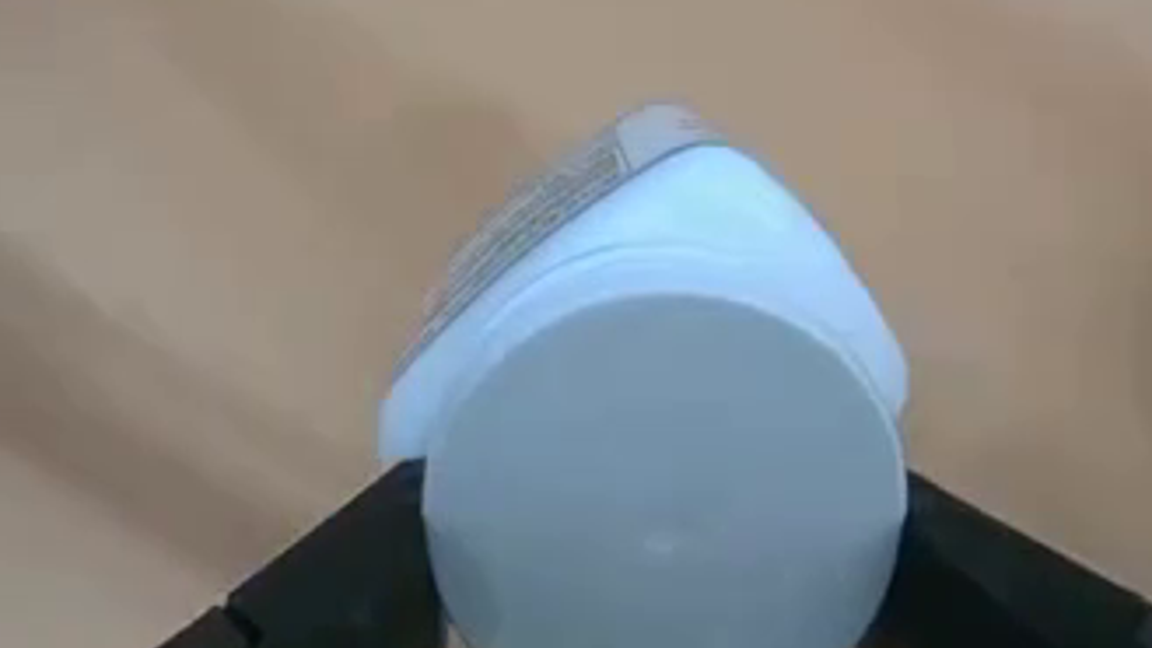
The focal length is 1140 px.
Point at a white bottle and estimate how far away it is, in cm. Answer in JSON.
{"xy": [649, 390], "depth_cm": 8.6}
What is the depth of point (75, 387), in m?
0.383
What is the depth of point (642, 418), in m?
0.086
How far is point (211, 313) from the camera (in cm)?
23.8
